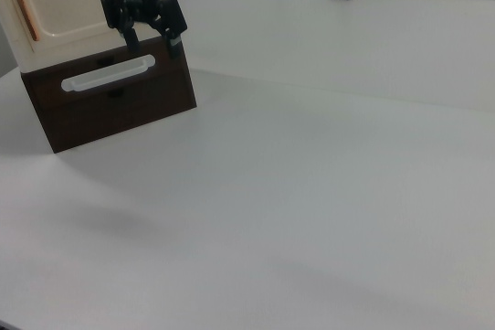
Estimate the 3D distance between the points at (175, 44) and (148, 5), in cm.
7.3
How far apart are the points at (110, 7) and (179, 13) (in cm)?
13.1
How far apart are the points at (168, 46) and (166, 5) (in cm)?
7.4
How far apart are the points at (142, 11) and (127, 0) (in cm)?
3.6
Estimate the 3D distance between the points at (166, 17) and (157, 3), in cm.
2.8
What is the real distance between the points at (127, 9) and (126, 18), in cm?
2.2
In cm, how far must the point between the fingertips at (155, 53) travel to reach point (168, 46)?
5.4
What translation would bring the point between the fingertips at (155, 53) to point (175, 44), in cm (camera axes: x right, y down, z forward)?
4.1, -1.0, -4.5
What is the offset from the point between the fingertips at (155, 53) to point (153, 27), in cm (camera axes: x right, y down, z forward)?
0.9, -3.4, -6.0
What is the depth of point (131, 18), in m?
0.889
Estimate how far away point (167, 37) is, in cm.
86.7
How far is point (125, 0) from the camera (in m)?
0.873
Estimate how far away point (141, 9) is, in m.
0.856
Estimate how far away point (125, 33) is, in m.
0.925
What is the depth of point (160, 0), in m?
0.841
